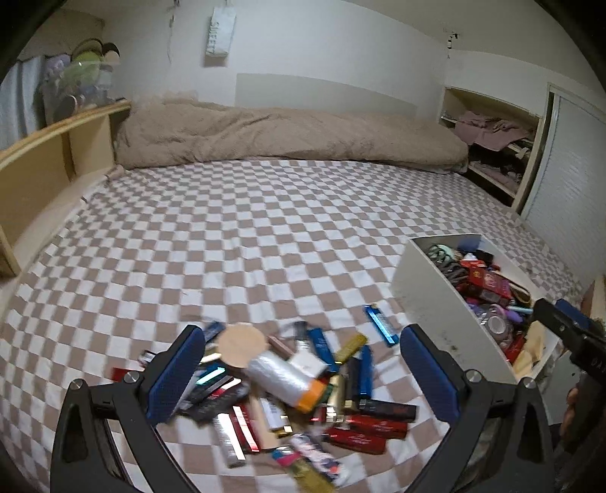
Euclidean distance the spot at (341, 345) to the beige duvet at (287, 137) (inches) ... 35.7
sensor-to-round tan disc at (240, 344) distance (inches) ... 11.2
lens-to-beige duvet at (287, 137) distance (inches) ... 36.4
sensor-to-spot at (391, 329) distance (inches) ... 13.3
